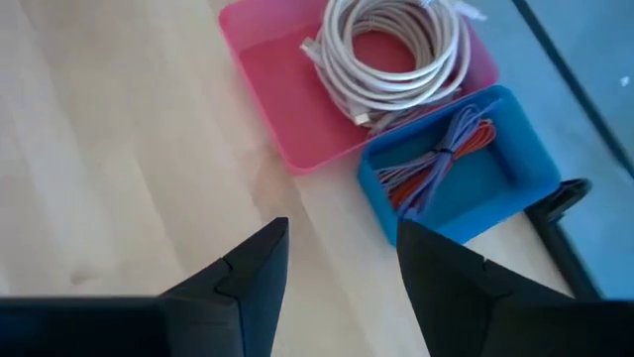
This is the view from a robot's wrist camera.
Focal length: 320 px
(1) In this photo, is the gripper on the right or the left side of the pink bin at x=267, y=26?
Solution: Right
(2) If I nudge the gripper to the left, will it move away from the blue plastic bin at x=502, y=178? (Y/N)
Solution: Y
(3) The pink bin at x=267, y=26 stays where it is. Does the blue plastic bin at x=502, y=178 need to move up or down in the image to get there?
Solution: Up
